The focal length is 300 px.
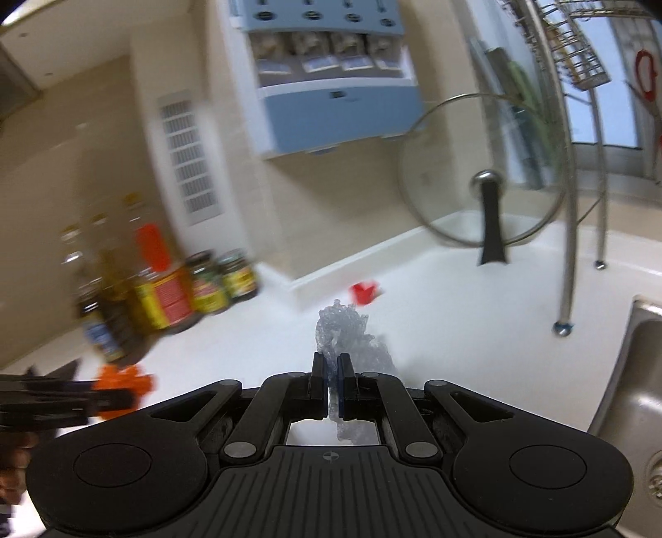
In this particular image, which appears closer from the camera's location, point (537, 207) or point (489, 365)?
point (489, 365)

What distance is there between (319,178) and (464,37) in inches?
18.99

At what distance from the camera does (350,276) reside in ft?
1.831

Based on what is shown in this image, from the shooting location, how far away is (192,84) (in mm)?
529

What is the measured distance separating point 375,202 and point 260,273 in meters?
0.277

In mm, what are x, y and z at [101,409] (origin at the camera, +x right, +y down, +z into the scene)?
(-174, 94, 177)

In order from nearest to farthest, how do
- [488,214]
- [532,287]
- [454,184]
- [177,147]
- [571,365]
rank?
[571,365] → [532,287] → [488,214] → [177,147] → [454,184]

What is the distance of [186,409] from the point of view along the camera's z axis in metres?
0.073

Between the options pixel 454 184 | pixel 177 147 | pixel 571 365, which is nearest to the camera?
pixel 571 365

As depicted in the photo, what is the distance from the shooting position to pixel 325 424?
30.0 centimetres

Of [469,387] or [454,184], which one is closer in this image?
[469,387]

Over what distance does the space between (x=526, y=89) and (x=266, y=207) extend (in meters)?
0.572

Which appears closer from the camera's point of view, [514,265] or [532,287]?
[532,287]

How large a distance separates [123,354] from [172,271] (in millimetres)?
190

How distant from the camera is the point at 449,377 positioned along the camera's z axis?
31.6 cm

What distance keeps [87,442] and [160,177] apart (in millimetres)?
649

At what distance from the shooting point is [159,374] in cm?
45.8

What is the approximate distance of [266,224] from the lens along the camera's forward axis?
0.518 m

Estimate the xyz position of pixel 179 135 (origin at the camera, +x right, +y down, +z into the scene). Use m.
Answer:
(-0.316, -0.320, 0.553)

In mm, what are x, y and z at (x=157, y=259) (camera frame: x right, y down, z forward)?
(-327, -51, 530)

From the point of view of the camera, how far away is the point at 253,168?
1.523 feet

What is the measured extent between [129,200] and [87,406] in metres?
0.478

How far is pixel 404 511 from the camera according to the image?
0.131 ft
